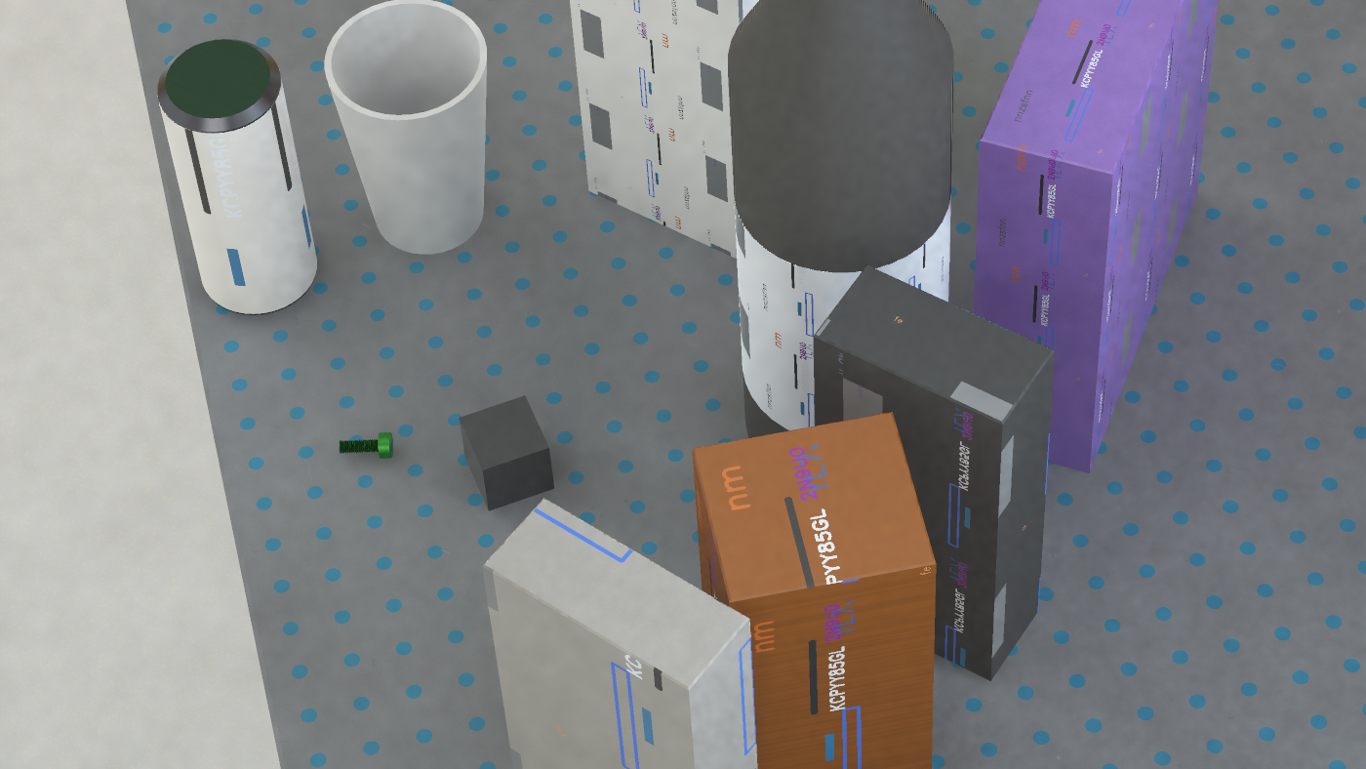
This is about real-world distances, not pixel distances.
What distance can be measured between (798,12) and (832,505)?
0.615 ft

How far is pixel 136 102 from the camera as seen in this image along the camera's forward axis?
2.695 metres

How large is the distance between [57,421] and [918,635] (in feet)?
4.200

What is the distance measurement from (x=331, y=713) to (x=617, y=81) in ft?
1.009

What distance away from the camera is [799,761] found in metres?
1.408

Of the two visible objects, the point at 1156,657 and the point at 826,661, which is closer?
the point at 826,661

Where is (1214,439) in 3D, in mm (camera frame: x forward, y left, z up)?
(1576, -231, -24)

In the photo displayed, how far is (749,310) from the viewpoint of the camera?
150.1 centimetres

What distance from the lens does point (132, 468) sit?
2492 mm

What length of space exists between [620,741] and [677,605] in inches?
2.92

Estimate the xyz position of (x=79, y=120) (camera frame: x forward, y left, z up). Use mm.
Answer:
(2686, 447, 196)

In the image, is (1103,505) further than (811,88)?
Yes

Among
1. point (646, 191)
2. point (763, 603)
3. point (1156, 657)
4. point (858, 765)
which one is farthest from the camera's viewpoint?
point (646, 191)

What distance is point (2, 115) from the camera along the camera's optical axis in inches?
106.01

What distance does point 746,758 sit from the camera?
1.378 metres

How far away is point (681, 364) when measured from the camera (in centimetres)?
161.3

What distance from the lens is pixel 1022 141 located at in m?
1.419
